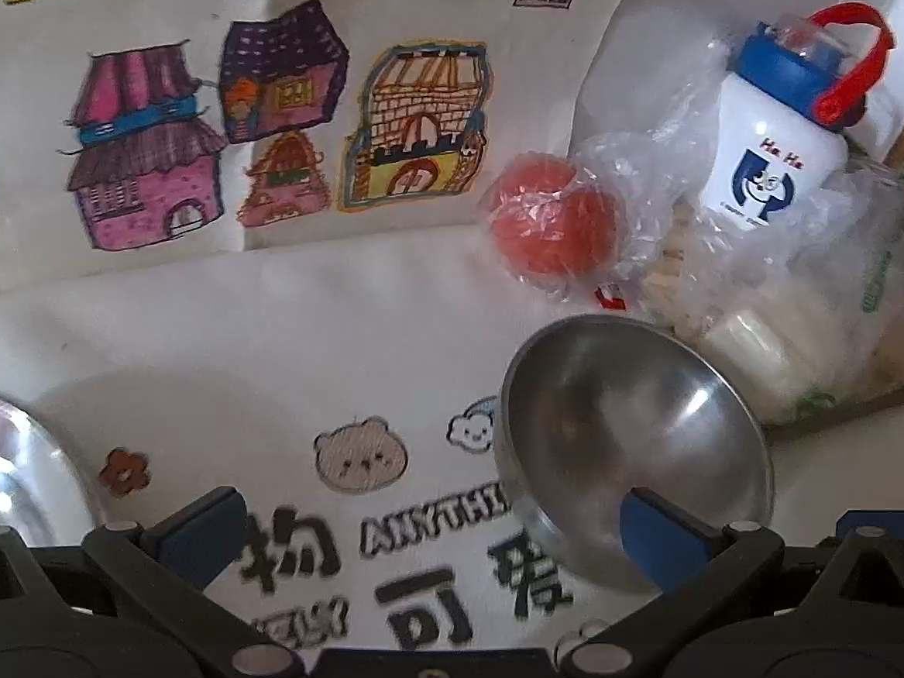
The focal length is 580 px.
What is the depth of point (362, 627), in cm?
19.3
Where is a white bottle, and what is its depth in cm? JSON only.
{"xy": [795, 87], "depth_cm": 27.1}
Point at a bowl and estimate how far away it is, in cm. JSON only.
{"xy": [610, 405], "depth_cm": 23.8}
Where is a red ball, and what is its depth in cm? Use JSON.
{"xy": [553, 223], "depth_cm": 28.4}
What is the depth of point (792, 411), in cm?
25.5
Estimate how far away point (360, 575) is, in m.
0.21
